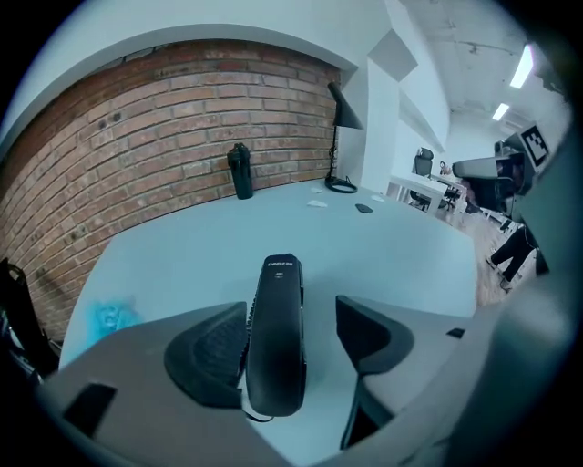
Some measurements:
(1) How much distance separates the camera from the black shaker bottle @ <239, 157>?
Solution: Approx. 43.8 cm.
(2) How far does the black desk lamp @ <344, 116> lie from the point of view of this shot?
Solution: Approx. 43.9 cm.
